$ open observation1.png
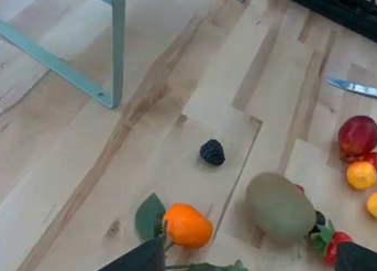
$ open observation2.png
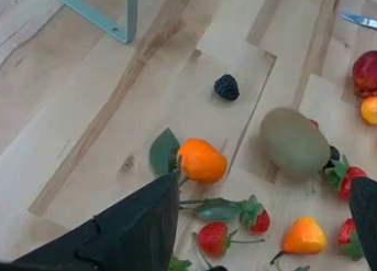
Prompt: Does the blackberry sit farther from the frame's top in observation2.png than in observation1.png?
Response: No.

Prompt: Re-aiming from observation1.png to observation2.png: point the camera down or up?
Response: Down.

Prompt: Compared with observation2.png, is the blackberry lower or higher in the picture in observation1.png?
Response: Lower.

